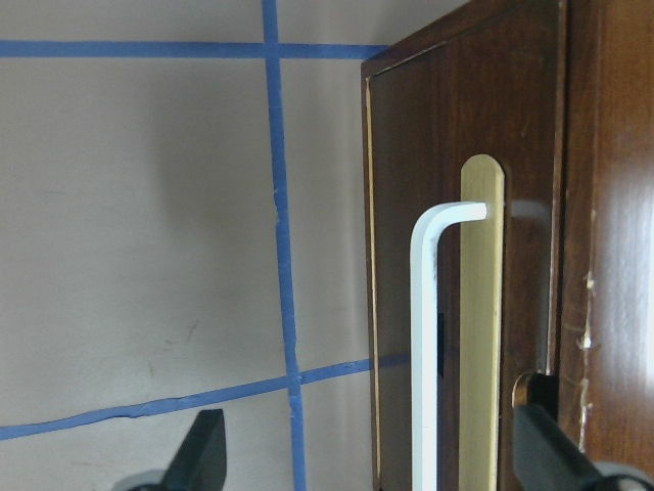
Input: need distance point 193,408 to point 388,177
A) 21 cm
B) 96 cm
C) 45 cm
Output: A
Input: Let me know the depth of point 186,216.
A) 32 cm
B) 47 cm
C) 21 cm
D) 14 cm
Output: A
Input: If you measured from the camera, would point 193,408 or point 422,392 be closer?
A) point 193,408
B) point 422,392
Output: B
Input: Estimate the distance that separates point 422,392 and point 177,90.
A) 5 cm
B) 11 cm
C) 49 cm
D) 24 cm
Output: D
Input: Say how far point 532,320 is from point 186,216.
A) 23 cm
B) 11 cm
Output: A
